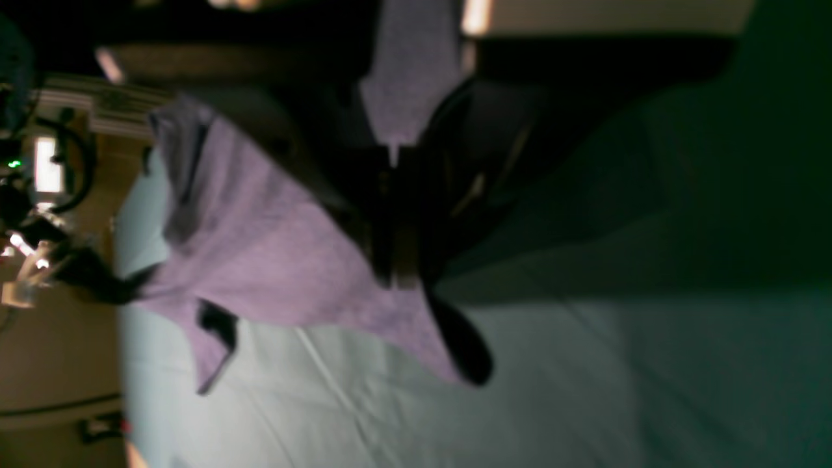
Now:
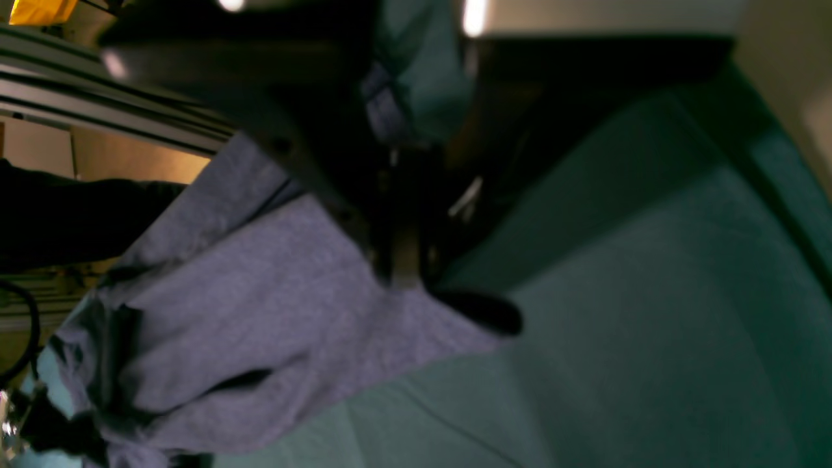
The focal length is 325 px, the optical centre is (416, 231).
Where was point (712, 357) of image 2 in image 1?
out of view
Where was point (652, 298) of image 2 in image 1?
out of view
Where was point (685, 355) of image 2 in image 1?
out of view
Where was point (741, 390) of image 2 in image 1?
out of view
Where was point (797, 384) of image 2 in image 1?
out of view
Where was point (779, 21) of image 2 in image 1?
out of view
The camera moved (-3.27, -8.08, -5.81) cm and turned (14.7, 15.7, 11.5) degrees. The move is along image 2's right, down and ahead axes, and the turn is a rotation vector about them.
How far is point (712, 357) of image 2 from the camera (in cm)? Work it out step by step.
Match in image 1: out of view, so can't triangulate
Depth by eye: about 17.1 cm
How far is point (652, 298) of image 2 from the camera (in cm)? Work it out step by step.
Match in image 1: out of view, so can't triangulate
Depth by eye: about 18.5 cm
